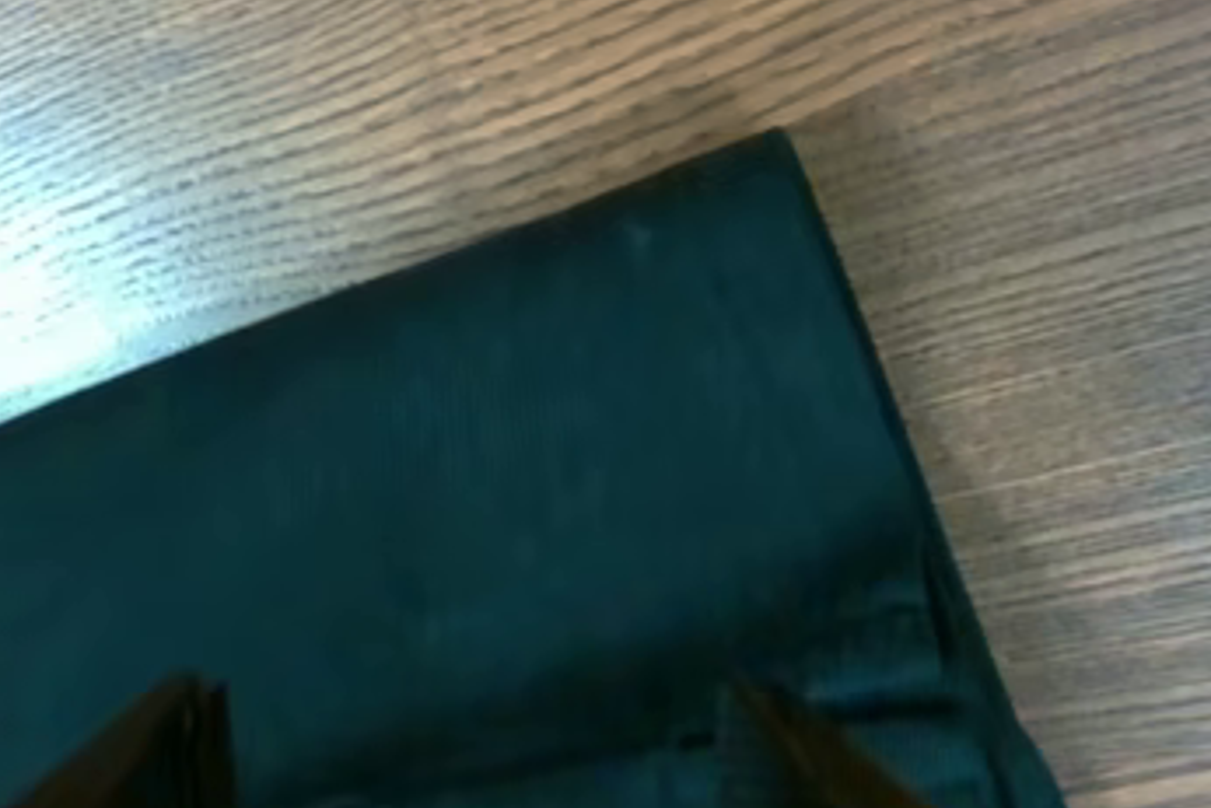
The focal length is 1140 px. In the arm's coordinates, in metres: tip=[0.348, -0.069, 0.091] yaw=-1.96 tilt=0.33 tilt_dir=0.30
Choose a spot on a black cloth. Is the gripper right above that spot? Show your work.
Black cloth: pixel (519, 491)
Where the gripper would land: (600, 425)
Offset right in the picture ≈ -0.013 m
Offset up in the picture ≈ -0.013 m
Picture right, in the arm's axes = (cos(yaw), sin(yaw)) = (cos(-1.96), sin(-1.96)) = (-0.379, -0.925)
Picture up, in the arm's axes = (-sin(yaw), cos(yaw)) = (0.925, -0.379)
Move = offset right · picture right + offset up · picture up = -0.013 · (-0.379, -0.925) + (-0.013) · (0.925, -0.379) = (-0.007, 0.017) m
Target = tip + move = (0.348, -0.069) + (-0.007, 0.017) = (0.341, -0.052) m
Distance to move = √((-0.007)² + 0.017²) = 0.018 m
Lined up (within 0.02 m)? 0.018 < 0.02, so yes
